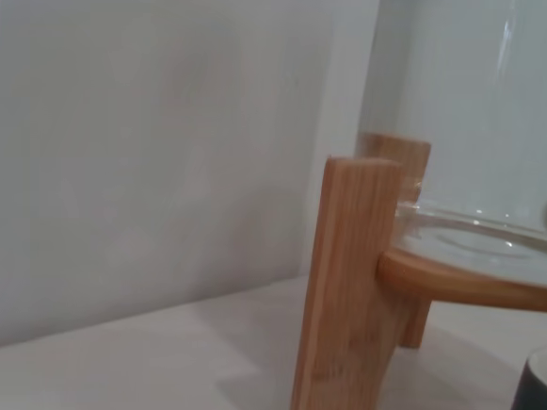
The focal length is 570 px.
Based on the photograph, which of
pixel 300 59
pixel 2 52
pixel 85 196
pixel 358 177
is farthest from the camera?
pixel 300 59

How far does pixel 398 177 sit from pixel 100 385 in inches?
7.54

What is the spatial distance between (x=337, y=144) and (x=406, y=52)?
23.7 centimetres

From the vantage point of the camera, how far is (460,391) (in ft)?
1.154

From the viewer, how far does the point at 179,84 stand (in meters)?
0.370

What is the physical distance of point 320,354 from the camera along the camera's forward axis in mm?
256

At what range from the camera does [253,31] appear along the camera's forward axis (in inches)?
15.69

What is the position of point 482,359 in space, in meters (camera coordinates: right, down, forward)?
(0.143, 0.106, 0.397)

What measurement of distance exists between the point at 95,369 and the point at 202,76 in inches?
7.63

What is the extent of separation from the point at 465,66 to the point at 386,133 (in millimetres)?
47

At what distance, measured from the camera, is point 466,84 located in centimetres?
24.6

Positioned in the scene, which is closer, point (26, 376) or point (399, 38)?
point (399, 38)

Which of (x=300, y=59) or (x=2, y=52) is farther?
(x=300, y=59)

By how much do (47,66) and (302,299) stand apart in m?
0.252

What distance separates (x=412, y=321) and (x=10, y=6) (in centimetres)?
30.3

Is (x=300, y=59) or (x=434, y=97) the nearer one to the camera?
(x=434, y=97)

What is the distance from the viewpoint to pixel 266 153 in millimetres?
443

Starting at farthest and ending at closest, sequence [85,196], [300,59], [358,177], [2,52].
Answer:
1. [300,59]
2. [85,196]
3. [2,52]
4. [358,177]

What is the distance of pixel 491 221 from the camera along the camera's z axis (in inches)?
9.83

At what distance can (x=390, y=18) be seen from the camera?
0.269 metres

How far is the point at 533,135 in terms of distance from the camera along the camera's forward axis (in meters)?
0.238

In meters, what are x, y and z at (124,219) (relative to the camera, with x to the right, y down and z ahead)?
(-0.097, 0.009, 0.374)

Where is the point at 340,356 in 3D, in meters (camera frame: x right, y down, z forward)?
(0.030, 0.069, 0.261)
